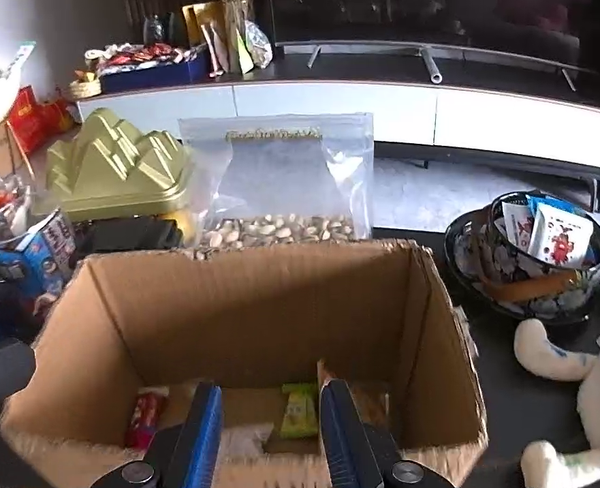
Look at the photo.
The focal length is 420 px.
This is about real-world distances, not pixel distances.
Measure how far the point at column 260, row 404 and the point at column 440, row 296 are from each other. No need to be exact.
Answer: ~18 cm
Report the point-to-point distance between the point at column 81, row 114 and the point at column 127, row 304. No need to be exact.
Answer: ~144 cm
Please report the distance between the lens and the point at column 479, row 40. No need to be exact.
Answer: ~130 cm
